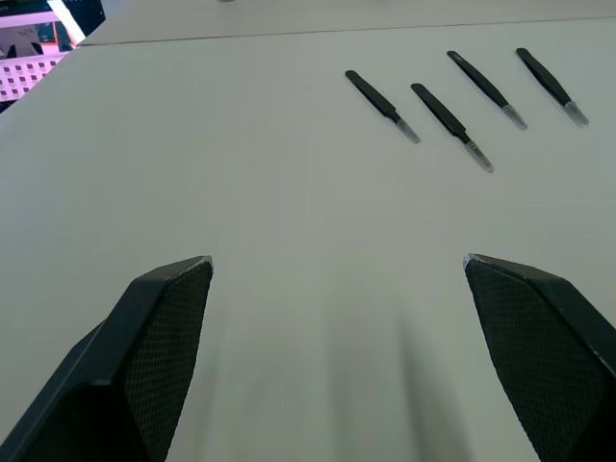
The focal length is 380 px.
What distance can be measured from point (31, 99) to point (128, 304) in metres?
0.327

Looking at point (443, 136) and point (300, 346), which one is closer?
point (300, 346)

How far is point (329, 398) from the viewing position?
125 mm

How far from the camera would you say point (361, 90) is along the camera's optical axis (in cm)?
26.7

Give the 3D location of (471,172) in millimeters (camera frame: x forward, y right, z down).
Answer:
(201, 87, -31)

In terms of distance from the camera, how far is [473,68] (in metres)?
0.278

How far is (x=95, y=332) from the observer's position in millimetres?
68

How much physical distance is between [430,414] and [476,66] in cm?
25.5

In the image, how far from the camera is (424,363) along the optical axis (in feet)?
0.431

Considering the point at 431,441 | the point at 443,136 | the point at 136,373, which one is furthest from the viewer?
the point at 443,136

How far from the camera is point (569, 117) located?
0.747 feet

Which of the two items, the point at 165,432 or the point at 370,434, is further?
the point at 370,434

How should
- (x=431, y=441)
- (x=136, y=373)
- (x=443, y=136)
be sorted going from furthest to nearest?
(x=443, y=136) > (x=431, y=441) > (x=136, y=373)

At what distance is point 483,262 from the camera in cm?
9.1

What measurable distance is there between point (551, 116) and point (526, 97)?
0.083 feet

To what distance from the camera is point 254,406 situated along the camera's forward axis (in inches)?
4.77

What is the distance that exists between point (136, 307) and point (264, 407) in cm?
7.2

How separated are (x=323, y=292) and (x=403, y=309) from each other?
32 millimetres

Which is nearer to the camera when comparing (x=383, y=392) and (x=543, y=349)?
(x=543, y=349)

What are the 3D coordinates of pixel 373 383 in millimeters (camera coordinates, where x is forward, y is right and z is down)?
(128, 23, 52)

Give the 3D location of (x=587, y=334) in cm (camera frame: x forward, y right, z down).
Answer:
(6.1, 4.6, 1.7)

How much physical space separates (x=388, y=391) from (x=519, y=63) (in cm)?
26.8

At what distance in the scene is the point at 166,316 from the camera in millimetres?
71
